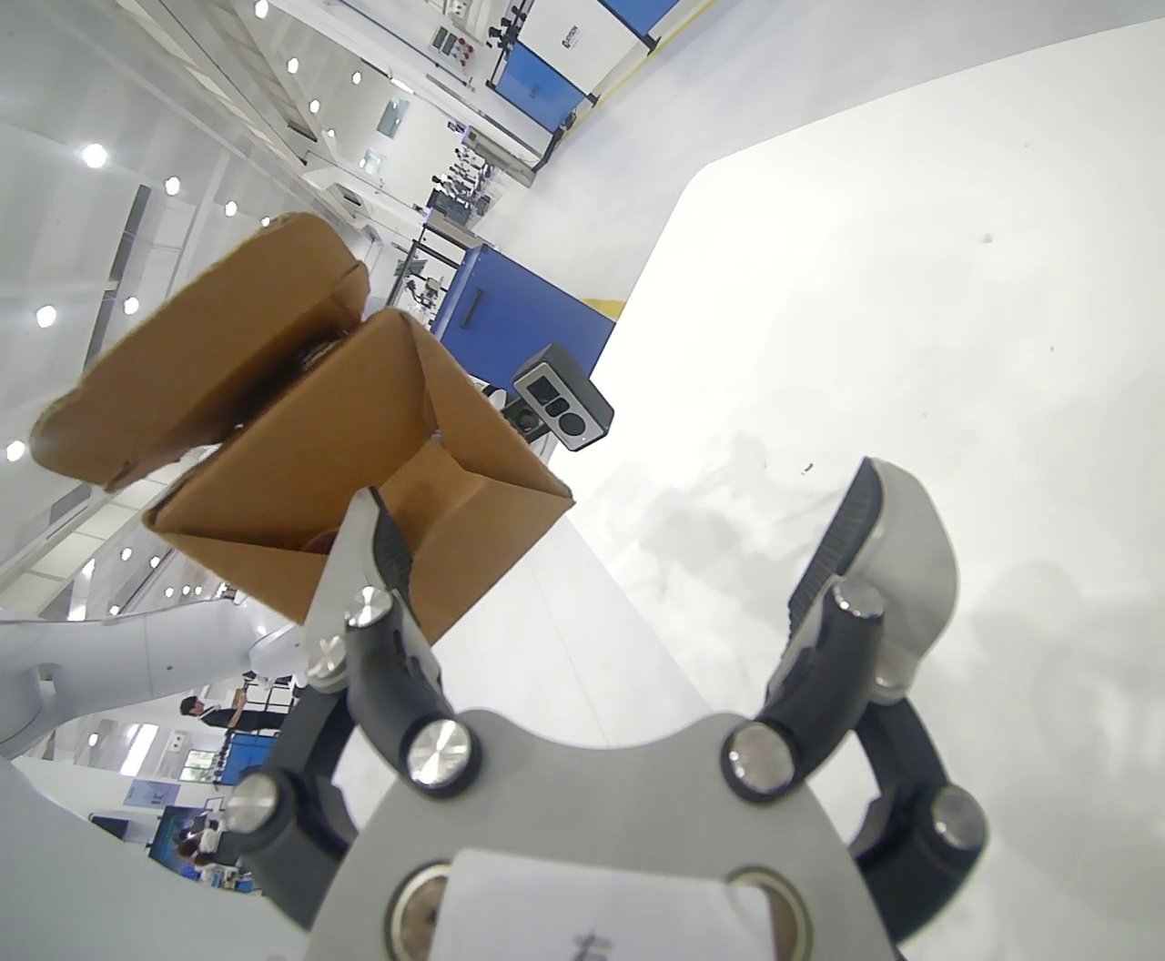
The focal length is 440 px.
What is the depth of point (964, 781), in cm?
21.4
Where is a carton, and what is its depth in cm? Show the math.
Pixel: (321, 405)
Endpoints: (202, 563), (435, 339)
Span in the image = sqrt((435 - 202)^2 + (563 - 339)^2) = 323 px
Actual span: about 8.7 cm
Distance = focal length * actual span / span in the image = 440 * 8.7 / 323 = 11.9 cm
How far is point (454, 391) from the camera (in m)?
0.136
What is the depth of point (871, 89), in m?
1.359
